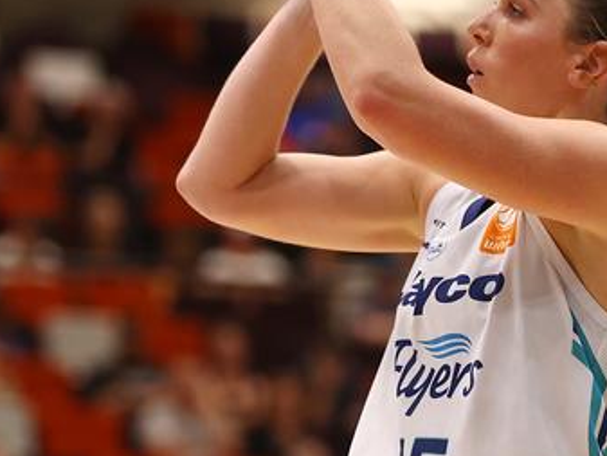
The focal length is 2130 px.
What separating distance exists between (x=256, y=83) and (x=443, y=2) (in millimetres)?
15280

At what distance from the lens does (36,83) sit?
14.9m

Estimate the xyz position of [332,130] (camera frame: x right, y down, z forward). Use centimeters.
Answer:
(19, -63, 1386)

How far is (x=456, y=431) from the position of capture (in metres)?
3.06

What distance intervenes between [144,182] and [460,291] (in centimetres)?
1035

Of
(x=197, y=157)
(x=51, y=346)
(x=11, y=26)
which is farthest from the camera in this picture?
(x=11, y=26)

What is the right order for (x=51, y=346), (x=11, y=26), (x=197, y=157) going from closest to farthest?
(x=197, y=157) < (x=51, y=346) < (x=11, y=26)

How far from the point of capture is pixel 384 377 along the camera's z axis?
3199 mm

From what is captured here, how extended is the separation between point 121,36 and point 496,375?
14.0 metres

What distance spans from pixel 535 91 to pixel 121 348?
376 inches

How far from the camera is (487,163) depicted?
9.42 feet

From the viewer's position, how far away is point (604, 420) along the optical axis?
3.12 meters

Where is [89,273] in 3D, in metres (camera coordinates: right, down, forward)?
(-1.28, 0.27, 12.83)

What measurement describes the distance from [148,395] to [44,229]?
1491mm

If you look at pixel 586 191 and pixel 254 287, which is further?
pixel 254 287

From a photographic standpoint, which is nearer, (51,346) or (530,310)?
(530,310)

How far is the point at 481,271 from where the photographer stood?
124 inches

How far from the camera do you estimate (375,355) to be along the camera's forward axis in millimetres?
12910

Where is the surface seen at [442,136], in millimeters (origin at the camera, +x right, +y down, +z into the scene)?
(186, -123, 2853)

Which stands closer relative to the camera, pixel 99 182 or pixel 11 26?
pixel 99 182

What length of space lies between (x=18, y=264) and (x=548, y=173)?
32.3 ft

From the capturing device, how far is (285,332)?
509 inches

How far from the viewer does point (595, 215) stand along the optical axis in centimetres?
300
